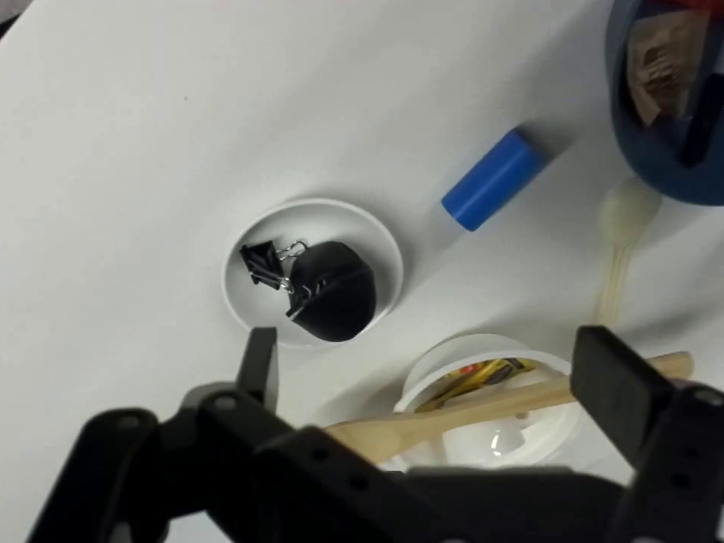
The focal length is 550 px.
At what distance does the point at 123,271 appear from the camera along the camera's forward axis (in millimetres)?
362

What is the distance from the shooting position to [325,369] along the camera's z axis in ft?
1.452

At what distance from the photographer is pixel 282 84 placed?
1.005 feet

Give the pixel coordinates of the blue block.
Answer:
(492, 179)

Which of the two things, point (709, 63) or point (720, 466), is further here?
point (709, 63)

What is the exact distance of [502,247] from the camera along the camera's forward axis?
397mm

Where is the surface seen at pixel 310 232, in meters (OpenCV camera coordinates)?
(-0.034, -0.025, 0.361)

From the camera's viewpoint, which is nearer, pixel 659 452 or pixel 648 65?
pixel 659 452

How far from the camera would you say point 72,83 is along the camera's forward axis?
28.8 centimetres

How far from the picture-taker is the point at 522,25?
30.8 centimetres

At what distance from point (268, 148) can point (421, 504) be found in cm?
27.8

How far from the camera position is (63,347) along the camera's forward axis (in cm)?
39.2

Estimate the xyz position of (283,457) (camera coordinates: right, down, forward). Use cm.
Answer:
(-1.3, 3.1, 9.0)

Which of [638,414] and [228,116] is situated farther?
[228,116]

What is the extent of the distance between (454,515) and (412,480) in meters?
0.012

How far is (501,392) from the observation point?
1.371 feet

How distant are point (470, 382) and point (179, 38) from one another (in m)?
0.304

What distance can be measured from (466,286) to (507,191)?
0.097m
